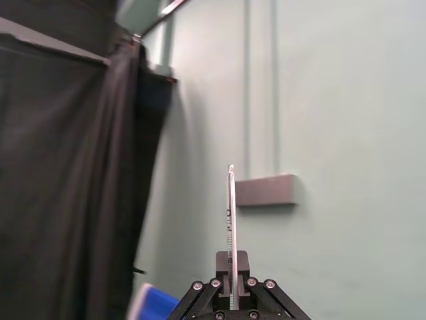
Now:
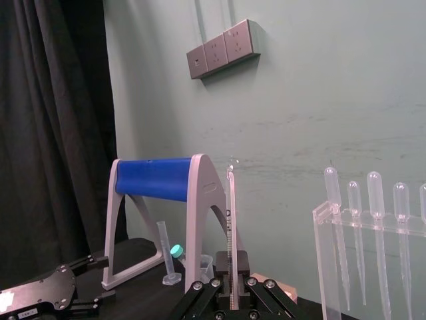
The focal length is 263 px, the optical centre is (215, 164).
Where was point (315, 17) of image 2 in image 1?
[353, 188]
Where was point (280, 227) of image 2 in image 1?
out of view
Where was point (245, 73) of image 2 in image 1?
[281, 215]
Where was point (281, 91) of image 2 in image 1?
[314, 243]
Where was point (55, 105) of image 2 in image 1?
[101, 202]
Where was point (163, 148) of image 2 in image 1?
[184, 258]
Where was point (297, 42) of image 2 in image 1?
[334, 204]
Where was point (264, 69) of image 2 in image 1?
[300, 217]
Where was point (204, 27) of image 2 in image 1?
[248, 164]
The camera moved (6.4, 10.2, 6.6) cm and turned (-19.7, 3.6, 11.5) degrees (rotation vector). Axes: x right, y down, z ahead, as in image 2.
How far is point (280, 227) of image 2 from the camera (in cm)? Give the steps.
Same point in image 1: out of view, so can't triangulate
Depth by eye ≈ 78.2 cm
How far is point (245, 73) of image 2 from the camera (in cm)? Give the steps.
Same point in image 1: (281, 215)
Lens distortion: small
Without the rotation = (281, 215) rotated by (19.7, -3.6, -11.5) degrees = (263, 112)
Shift in y = 112 - 73 = 39 px
Pixels from centre = 112 - 164 = -52 px
Depth = (focal length × move down - pixels from centre × move ahead) / shift = (263 × 10.2 - (-52) × 6.6) / 39 = (2682.6 - (-343.2)) / 39 = 3025.8 / 39 = 77.6 cm
